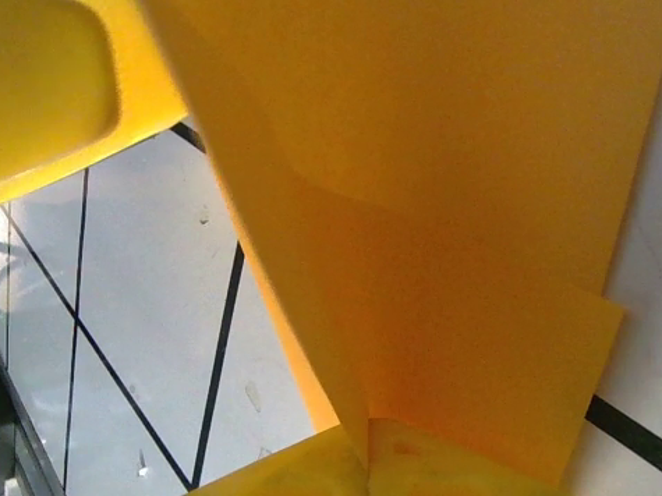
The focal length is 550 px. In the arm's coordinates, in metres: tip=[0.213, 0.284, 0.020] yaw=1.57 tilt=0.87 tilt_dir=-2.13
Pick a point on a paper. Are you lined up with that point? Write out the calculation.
Paper: pixel (439, 117)
Where the gripper would land if lowered vertically: (404, 435)
Gap right in the picture ≈ 0.014 m
Gap up in the picture ≈ 0.054 m
Picture right, in the arm's axes = (cos(yaw), sin(yaw)) = (cos(1.57), sin(1.57)) = (0.001, 1.000)
Picture up, in the arm's axes = (-sin(yaw), cos(yaw)) = (-1.000, 0.001)
Move = gap right × picture right + gap up × picture up = 0.014 × (0.001, 1.000) + 0.054 × (-1.000, 0.001) = (-0.054, 0.014) m
New position = tip + move = (0.213, 0.284) + (-0.054, 0.014) = (0.159, 0.298) m
Distance to move = √((-0.054)² + 0.014²) = 0.056 m
Lined up (within 0.02 m)? 0.056 ≥ 0.02, so no
